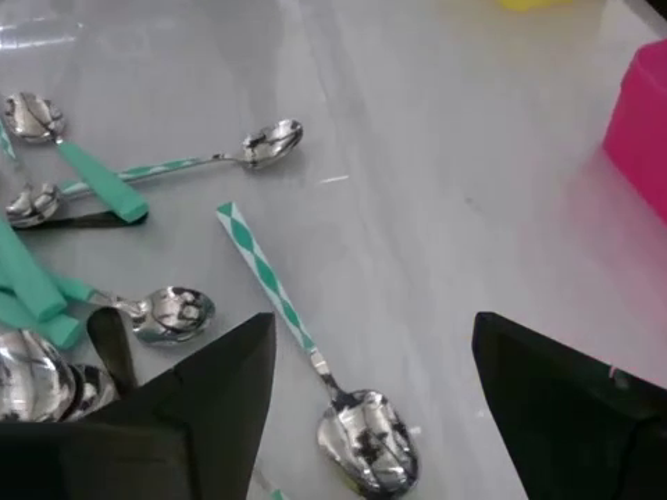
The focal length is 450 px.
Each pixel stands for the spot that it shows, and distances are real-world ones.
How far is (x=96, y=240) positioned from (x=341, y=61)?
0.24 metres

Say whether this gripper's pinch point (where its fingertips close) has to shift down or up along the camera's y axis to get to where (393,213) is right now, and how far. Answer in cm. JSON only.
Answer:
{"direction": "up", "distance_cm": 4.3}

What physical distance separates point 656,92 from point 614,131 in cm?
4.6

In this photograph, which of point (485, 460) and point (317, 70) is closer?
point (485, 460)

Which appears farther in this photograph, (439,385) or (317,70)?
(317,70)

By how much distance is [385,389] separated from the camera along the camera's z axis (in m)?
0.24

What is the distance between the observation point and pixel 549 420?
7.6cm

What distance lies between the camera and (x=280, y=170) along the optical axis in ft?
1.06

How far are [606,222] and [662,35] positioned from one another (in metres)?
0.21

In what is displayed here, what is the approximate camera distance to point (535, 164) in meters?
0.31

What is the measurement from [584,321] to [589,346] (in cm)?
1.4

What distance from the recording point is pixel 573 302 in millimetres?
257

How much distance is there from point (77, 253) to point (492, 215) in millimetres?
274

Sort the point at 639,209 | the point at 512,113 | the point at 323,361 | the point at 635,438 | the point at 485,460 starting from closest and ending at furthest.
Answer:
the point at 635,438 → the point at 485,460 → the point at 323,361 → the point at 639,209 → the point at 512,113

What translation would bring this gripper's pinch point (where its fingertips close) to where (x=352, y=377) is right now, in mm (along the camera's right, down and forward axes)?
(0, 49, 133)

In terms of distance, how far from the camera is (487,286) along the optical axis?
0.27m

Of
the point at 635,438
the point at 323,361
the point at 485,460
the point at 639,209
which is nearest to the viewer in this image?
the point at 635,438

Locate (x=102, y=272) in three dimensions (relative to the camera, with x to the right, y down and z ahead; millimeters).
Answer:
(-149, 15, 286)

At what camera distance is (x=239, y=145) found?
339 millimetres

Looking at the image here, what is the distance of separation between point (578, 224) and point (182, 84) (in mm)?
326

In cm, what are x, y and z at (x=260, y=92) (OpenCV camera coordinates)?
(-6.0, -13.0, 36.9)

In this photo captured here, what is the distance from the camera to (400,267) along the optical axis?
276mm

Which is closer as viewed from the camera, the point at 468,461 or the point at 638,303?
the point at 468,461

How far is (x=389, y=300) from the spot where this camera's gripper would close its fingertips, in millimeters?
157

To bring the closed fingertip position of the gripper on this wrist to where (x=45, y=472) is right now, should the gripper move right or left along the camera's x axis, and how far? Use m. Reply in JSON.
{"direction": "left", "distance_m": 0.033}

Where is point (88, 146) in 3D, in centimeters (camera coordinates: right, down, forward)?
(-19.3, -8.1, 34.9)

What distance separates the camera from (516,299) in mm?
259
